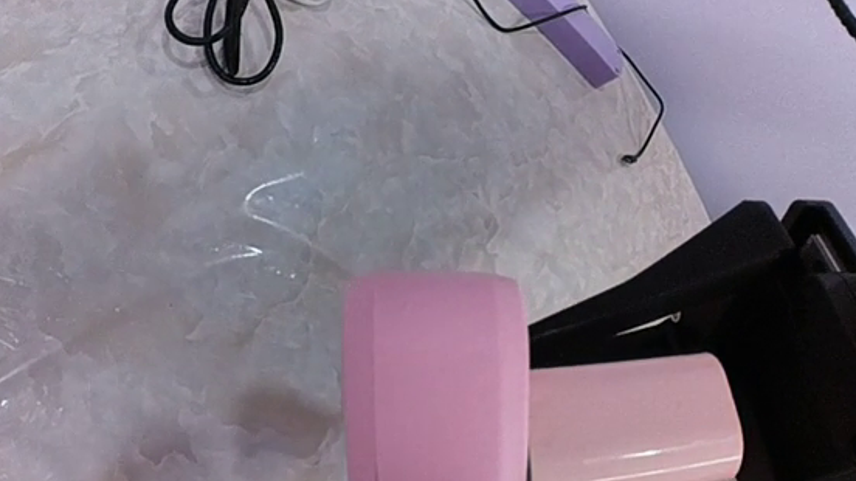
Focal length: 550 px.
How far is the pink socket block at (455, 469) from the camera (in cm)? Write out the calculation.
True size ≈ 2.9 cm
Edge pixels: (349, 469), (524, 469)
Size in the image = 524 − 349 = 175 px
Depth = focal length × true size ÷ size in the image = 550 × 2.9 ÷ 175 = 9.1 cm
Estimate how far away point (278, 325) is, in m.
0.249
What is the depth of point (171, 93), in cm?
23.8
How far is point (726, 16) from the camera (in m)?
0.527
